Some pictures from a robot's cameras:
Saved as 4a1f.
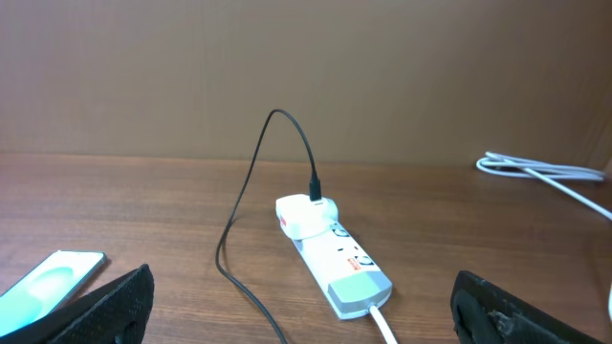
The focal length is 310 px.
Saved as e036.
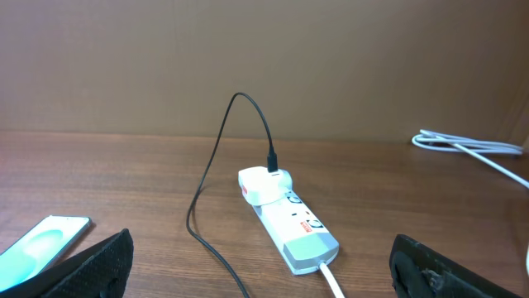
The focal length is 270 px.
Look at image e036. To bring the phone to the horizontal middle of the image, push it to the right.
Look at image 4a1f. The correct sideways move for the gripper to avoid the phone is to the right.
